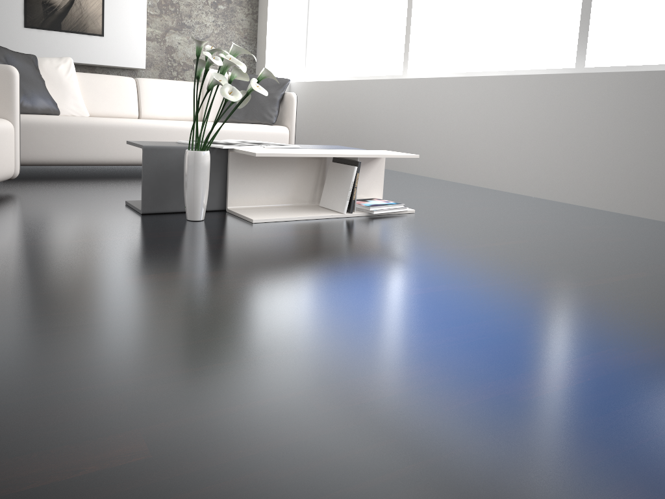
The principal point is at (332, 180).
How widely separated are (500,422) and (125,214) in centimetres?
204

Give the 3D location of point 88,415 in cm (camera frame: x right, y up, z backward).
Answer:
(-39, -38, -93)

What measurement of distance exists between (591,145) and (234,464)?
3.47 m

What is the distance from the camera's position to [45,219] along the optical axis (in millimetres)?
2368

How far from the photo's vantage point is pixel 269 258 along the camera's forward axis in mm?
1974

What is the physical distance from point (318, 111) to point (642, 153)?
3.88 meters

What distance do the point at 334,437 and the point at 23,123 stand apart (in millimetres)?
3425

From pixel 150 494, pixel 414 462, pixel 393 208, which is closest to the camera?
pixel 150 494

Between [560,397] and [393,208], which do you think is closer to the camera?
[560,397]

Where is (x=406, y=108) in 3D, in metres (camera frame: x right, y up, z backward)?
(0.69, 0.67, -5.30)

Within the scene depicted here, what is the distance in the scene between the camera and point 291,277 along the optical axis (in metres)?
1.76

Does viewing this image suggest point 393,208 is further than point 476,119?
No

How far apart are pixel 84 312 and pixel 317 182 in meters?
1.79

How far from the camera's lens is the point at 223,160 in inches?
109

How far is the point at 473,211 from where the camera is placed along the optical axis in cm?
327

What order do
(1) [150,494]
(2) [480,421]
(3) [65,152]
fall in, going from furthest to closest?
(3) [65,152]
(2) [480,421]
(1) [150,494]

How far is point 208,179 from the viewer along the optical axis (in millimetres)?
2533

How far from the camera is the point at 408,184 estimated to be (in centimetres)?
438

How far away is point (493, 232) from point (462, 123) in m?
2.16

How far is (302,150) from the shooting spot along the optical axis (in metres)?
2.87

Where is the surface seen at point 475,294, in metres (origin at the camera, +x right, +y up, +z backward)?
(0.43, -0.34, -1.71)

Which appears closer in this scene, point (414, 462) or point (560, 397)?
point (414, 462)

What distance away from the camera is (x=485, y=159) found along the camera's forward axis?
14.7 feet
